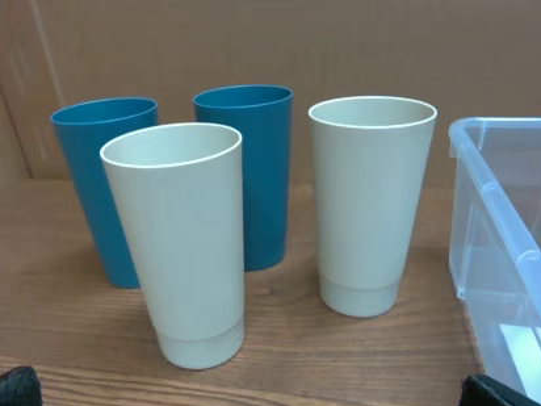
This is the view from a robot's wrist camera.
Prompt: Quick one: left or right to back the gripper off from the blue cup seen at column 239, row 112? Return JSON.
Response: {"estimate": "right"}

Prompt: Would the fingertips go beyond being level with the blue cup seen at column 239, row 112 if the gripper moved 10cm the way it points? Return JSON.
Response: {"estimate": false}

